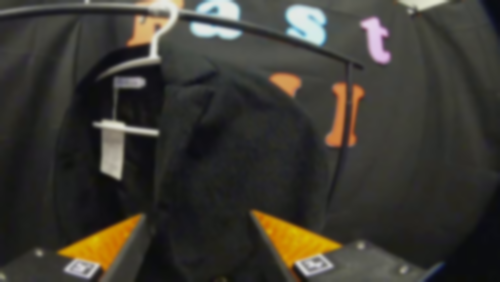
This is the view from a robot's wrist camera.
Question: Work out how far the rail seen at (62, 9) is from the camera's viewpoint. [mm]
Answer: 130 millimeters.

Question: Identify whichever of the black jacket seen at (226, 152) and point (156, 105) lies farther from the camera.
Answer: Point (156, 105).

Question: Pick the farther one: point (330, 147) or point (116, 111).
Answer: Point (330, 147).

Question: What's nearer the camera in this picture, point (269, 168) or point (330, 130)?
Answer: Point (269, 168).

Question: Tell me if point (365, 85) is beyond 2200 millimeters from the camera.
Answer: No.

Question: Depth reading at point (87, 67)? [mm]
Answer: 800 millimeters.

